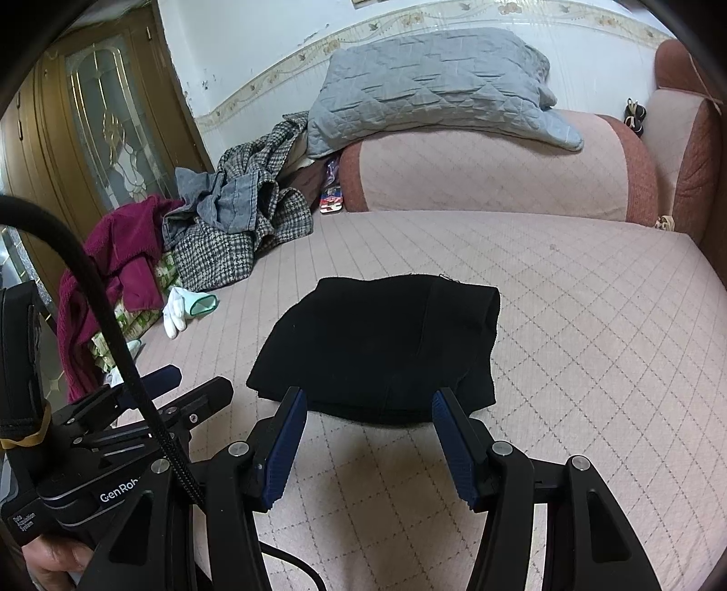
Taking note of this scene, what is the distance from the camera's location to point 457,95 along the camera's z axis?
0.394m

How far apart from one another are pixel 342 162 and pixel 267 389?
2.123 ft

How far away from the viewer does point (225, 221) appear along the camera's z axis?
539mm

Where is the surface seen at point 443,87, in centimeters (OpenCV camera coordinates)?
(15.7, -46.7, 39.7)

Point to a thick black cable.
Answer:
(114, 337)

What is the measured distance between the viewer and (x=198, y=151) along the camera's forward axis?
3.234 ft

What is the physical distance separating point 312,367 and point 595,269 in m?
0.379

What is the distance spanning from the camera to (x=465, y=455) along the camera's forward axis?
7.5 centimetres

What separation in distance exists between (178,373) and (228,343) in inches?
7.73

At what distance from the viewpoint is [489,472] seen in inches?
2.69

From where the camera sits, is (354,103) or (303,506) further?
(354,103)

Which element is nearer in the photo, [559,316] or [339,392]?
[339,392]

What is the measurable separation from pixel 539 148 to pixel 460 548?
0.623 metres

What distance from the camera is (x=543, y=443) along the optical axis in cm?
16.9

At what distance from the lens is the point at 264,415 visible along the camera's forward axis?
0.261 metres

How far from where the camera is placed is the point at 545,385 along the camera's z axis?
0.672 ft

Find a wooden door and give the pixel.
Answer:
[105,127]

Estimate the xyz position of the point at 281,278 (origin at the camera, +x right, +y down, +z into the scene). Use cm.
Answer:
(-15.0, -7.7, 48.3)

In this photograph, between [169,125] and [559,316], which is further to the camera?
[169,125]

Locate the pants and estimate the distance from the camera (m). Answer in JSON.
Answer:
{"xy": [386, 346], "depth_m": 0.230}
